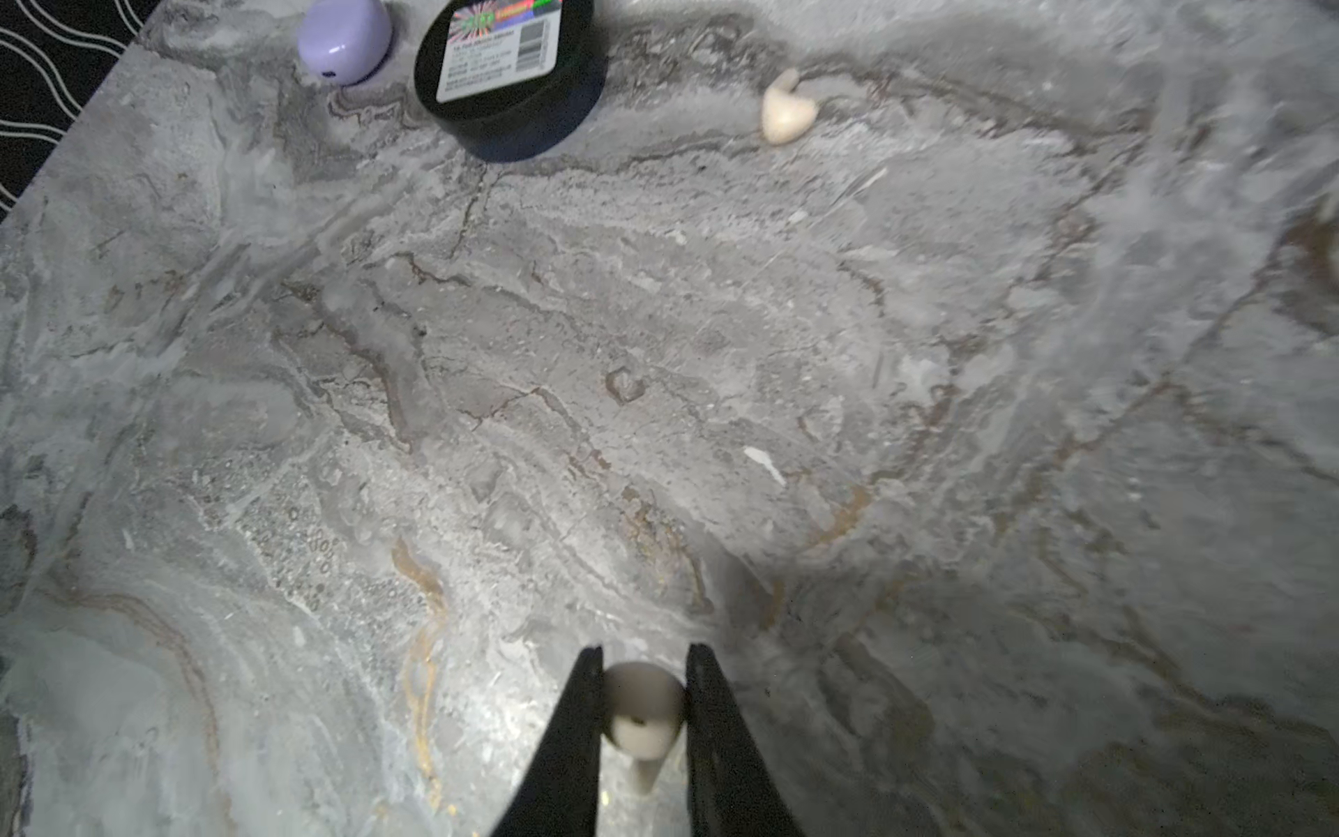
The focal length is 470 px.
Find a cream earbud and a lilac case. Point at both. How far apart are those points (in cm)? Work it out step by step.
Cream earbud: pixel (788, 111), depth ≈ 16.2 cm
Lilac case: pixel (337, 39), depth ≈ 23.2 cm
Difference in the image plane ≈ 21.7 cm
Depth difference = 23.2 - 16.2 = 7.0 cm
Straight-line distance = √(difference in the image plane² + depth difference²) = √(21.7² + 7.0²) = 22.8 cm
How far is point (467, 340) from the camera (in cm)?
17.9
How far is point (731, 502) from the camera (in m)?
0.14
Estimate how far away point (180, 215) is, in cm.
25.4
